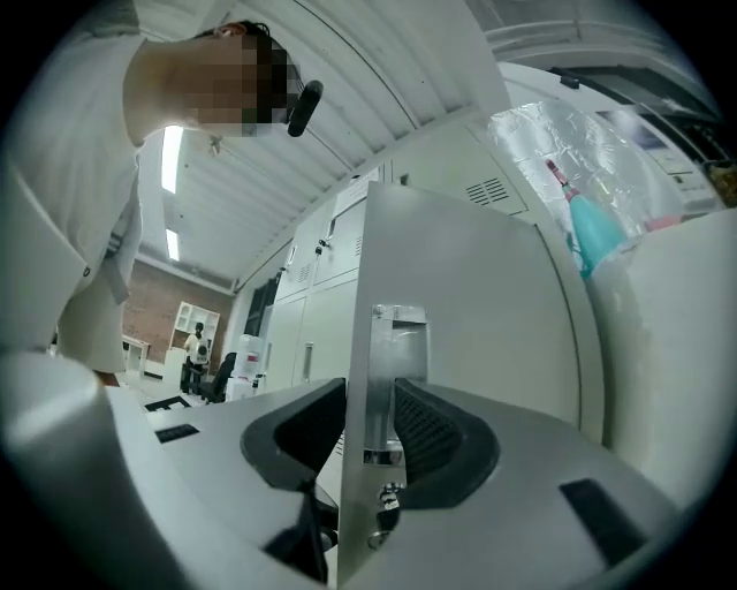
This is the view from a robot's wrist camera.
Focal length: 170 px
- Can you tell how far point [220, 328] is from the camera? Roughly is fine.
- 348 cm
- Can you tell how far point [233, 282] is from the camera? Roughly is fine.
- 388 cm
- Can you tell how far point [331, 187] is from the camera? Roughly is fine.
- 170 cm
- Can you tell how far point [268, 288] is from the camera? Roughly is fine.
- 310 cm
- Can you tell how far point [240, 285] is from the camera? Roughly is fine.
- 370 cm
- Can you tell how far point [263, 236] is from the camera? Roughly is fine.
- 243 cm
